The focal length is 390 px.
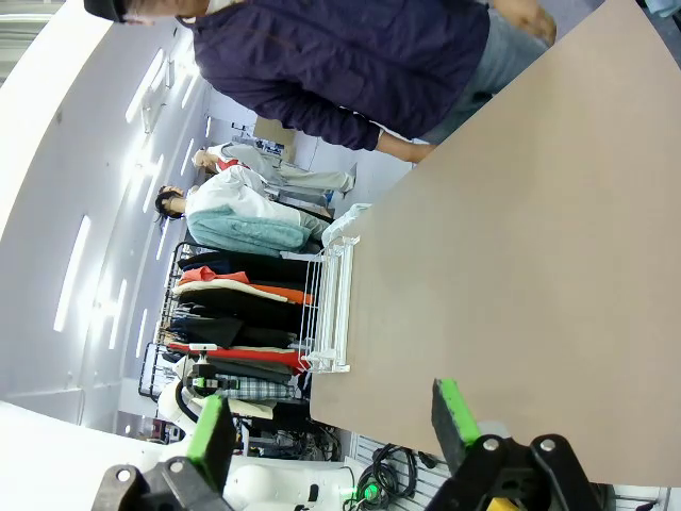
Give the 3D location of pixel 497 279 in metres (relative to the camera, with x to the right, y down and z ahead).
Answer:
(0.236, 0.025, 0.550)

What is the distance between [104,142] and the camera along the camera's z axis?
2.864 metres

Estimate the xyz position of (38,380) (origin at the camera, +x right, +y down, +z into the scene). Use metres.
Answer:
(-2.428, 0.943, 2.306)

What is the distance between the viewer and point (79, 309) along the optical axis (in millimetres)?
2887

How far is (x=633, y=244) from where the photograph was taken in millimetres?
332

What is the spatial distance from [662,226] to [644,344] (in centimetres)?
12.3

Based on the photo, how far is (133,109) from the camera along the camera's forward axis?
313.3cm

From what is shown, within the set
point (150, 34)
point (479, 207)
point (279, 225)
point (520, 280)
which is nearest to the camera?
point (520, 280)

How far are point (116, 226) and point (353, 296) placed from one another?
3.261 metres

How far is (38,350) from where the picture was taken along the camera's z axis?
7.591 ft

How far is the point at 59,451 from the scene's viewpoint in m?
1.048

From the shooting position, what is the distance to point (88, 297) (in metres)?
3.030

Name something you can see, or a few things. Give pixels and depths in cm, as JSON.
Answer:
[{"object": "dispenser", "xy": [329, 308], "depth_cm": 115.7}, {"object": "bare tabletop", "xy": [512, 265], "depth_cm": 52.3}]

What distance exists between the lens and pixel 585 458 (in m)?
0.331

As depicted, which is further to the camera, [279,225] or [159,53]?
[159,53]

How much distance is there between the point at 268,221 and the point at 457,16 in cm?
126.4

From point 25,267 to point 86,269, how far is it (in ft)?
2.839

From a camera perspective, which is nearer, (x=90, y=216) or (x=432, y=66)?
(x=432, y=66)
